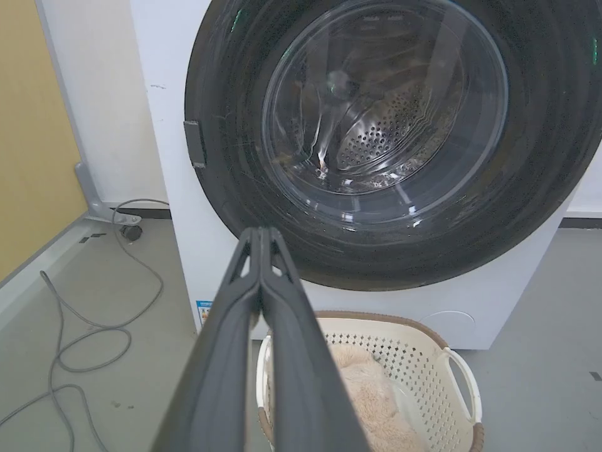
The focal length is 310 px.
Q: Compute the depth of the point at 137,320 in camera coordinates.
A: Looks like 72.8 cm.
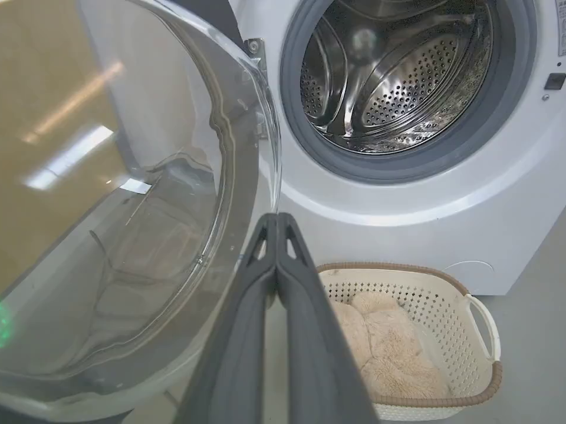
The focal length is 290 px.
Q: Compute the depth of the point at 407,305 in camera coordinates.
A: Looks like 60.2 cm.
